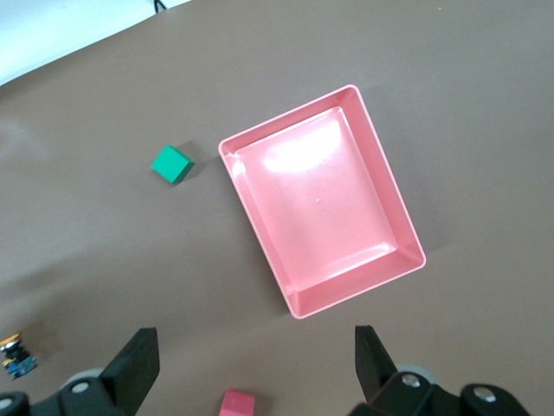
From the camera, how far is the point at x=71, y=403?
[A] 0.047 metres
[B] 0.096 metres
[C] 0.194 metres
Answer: [B] 0.096 metres
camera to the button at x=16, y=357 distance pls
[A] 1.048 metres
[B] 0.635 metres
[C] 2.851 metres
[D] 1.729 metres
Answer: [B] 0.635 metres
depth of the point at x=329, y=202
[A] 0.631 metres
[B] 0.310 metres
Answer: [A] 0.631 metres
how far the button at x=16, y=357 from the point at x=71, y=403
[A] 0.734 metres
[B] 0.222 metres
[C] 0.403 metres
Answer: [A] 0.734 metres
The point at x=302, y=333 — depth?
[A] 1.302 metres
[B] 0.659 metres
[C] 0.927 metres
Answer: [B] 0.659 metres
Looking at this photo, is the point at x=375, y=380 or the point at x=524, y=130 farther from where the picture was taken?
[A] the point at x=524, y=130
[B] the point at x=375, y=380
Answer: [A] the point at x=524, y=130
